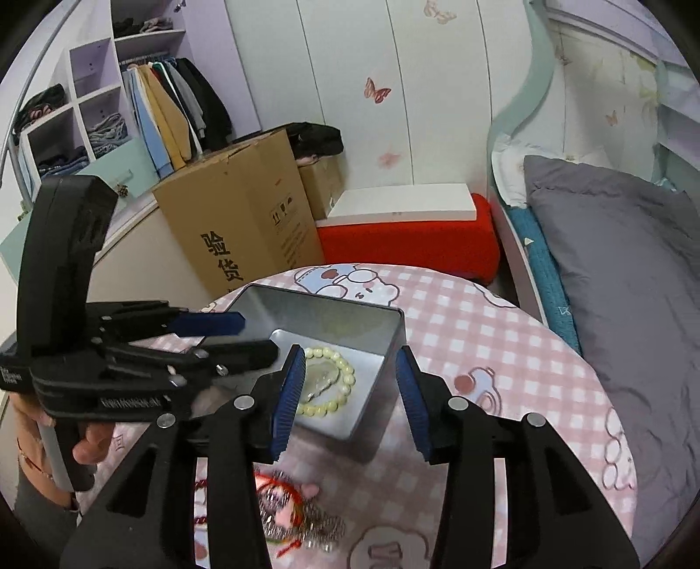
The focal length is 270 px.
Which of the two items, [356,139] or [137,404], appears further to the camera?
[356,139]

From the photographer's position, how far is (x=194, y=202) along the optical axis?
73.6cm

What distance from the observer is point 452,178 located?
117.9 cm

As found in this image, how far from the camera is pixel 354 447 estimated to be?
0.129 meters

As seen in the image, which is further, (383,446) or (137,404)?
(383,446)

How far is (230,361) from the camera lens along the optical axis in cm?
12.1

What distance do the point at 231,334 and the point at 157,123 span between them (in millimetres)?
1113

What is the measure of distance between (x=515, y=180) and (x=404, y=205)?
489 mm

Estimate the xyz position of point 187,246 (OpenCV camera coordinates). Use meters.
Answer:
(-0.620, -0.149, 0.899)

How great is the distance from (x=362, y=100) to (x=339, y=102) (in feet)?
0.351

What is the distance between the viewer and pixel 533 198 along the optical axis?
2.511ft

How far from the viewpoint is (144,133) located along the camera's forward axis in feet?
2.346

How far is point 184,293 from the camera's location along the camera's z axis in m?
0.966

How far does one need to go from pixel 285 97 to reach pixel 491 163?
1.008 meters

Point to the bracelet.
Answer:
(326, 385)

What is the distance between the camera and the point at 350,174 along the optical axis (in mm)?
1297

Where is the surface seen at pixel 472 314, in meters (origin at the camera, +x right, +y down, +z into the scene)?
(0.116, 0.027, 0.236)

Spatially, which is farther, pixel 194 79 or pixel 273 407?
pixel 194 79
